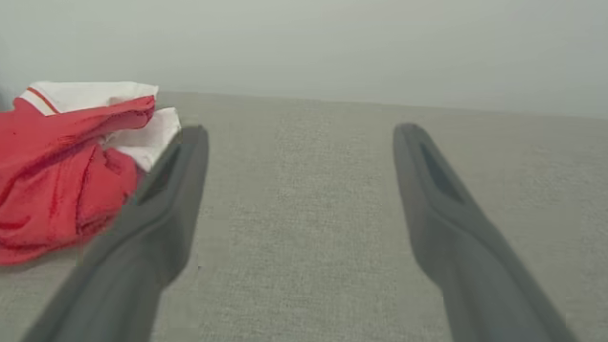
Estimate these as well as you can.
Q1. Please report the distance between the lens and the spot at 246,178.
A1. about 373 millimetres

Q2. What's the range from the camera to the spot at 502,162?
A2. about 397 millimetres

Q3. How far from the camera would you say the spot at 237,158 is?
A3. about 399 millimetres

